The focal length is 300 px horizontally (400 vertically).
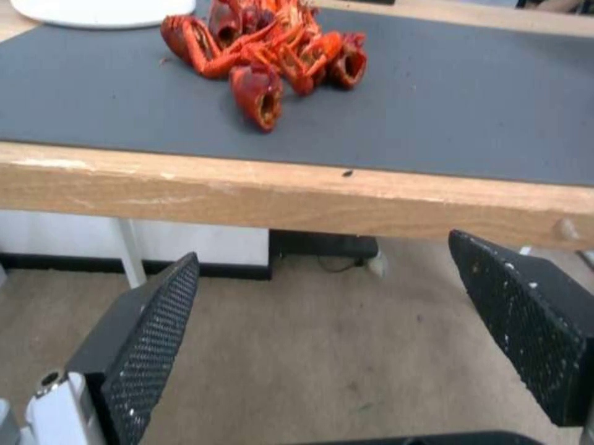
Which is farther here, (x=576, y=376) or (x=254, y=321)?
(x=254, y=321)

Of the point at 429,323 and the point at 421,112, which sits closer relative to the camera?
the point at 421,112

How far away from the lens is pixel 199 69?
0.234 metres

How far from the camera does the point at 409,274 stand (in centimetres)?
121.2

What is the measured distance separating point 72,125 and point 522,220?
0.836ft

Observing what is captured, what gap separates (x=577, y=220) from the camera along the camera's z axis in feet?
0.526

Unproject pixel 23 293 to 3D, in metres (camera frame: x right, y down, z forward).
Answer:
(-0.937, 0.177, 1.023)

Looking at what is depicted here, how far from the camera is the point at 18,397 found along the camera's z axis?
816 mm

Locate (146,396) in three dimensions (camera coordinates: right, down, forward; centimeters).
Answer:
(-4.0, 3.5, 8.0)

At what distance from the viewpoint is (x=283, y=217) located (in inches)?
6.28

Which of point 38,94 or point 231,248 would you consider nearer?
point 38,94

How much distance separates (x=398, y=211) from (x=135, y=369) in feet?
0.427

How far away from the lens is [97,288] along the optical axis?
1064 millimetres

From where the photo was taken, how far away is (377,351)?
984 millimetres

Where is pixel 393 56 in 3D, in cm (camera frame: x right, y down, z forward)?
(10.5, -13.5, 31.8)

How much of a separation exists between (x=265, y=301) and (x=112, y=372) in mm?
1017

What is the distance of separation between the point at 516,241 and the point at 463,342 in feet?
3.385

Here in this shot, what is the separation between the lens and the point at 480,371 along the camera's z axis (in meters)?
0.978

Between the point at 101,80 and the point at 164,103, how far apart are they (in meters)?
0.057

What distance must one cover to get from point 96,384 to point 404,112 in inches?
8.58

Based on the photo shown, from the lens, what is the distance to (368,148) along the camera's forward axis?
0.595 feet

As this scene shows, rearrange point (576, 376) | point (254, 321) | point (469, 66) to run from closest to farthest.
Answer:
point (576, 376) → point (469, 66) → point (254, 321)

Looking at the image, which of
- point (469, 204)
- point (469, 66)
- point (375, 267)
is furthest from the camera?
point (375, 267)
